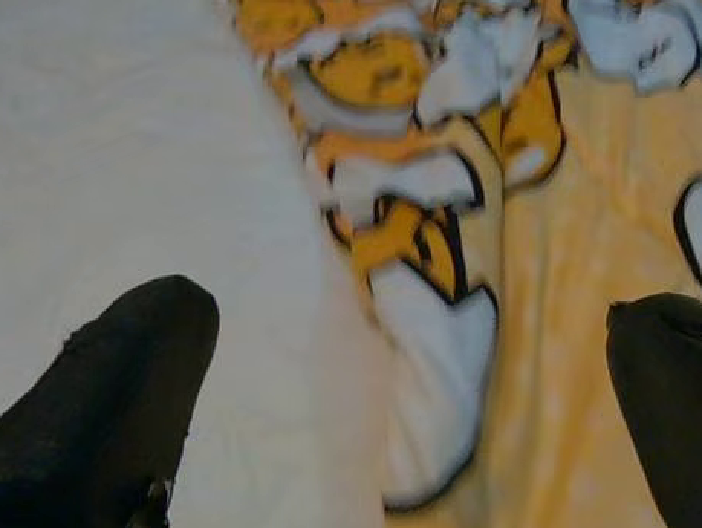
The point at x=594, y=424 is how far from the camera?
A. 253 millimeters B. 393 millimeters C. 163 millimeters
A
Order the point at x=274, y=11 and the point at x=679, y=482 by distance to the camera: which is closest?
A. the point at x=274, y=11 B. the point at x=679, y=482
B
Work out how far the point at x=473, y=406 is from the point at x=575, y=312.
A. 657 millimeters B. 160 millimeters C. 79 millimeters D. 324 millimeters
C
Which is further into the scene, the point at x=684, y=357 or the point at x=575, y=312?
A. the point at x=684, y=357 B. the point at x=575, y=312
B
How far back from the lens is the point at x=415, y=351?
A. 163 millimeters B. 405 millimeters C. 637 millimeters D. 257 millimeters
D
